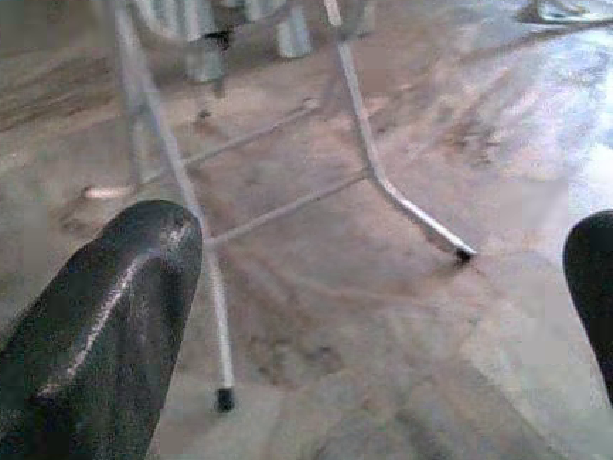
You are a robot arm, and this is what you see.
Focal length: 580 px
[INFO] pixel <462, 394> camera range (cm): 87.3
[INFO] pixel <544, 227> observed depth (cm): 108.3
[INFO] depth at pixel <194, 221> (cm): 10.0
